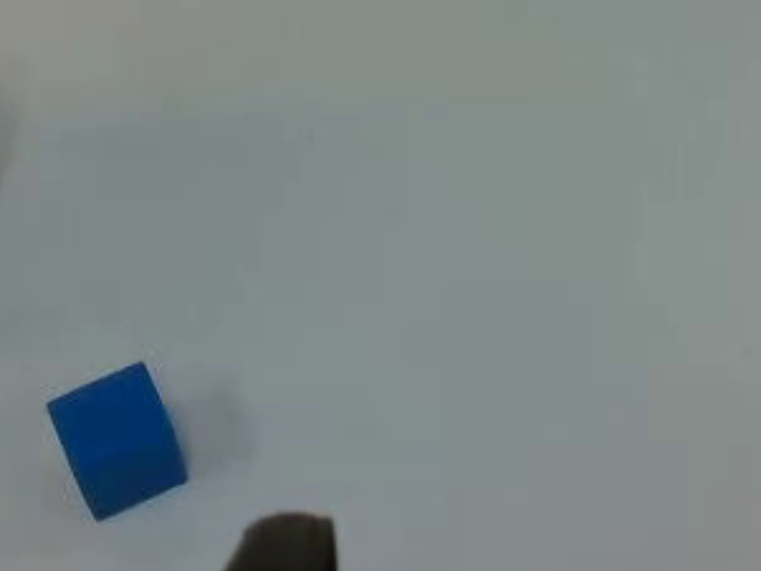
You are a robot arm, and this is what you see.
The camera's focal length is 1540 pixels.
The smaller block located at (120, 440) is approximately 3.0 cm in width.
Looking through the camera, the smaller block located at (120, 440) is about 42.5 cm away.
